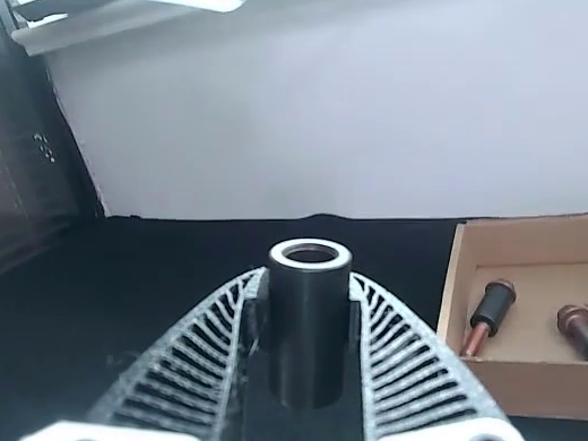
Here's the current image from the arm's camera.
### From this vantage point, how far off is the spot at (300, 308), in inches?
about 4.8 inches

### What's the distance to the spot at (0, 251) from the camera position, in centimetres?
about 67.6 centimetres

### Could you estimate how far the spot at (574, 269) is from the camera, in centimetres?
about 36.4 centimetres

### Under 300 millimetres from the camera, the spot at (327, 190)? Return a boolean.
false

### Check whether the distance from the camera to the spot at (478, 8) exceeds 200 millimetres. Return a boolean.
true

